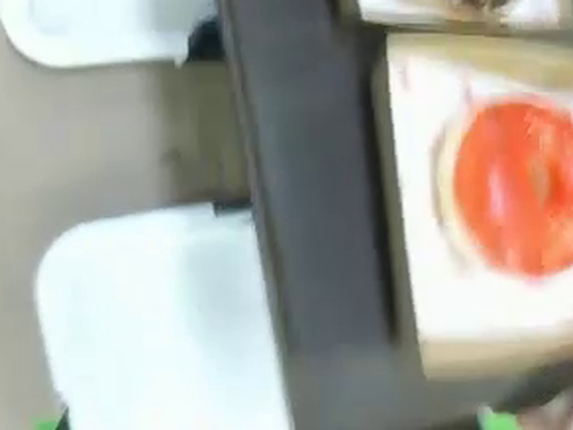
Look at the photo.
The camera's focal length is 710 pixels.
**What's the camera's distance to the spot at pixel 93,391? Give it in centimetres. Number only.**
46.1

**The spot at pixel 163,307 and the spot at pixel 91,285: distance? Give it in centimetres. Number only.**
5.3

**need distance the spot at pixel 106,44 to the spot at pixel 93,391
Give it in centimetres. Number only.**
23.7

